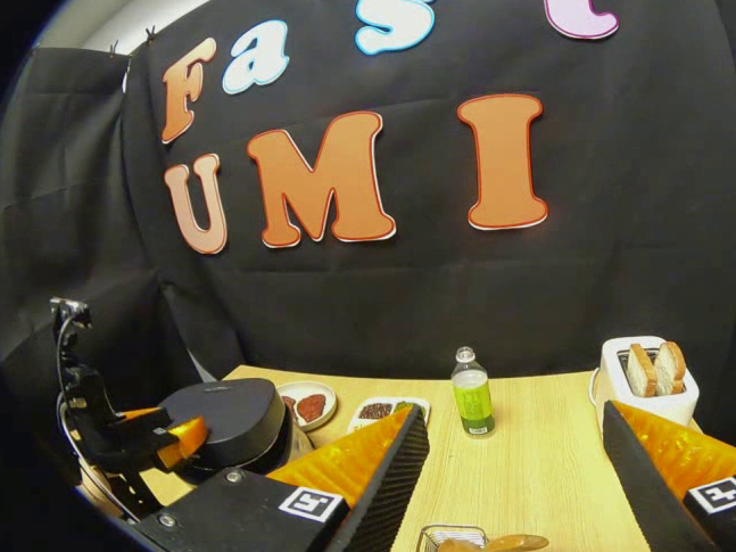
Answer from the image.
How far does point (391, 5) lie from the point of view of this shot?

Roughly 62.5cm.

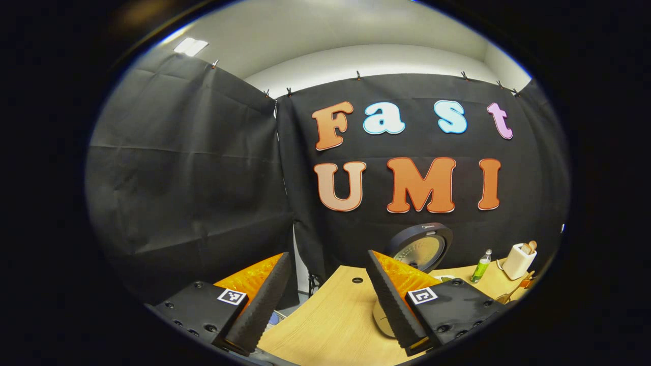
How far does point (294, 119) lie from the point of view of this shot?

Roughly 111.2cm.

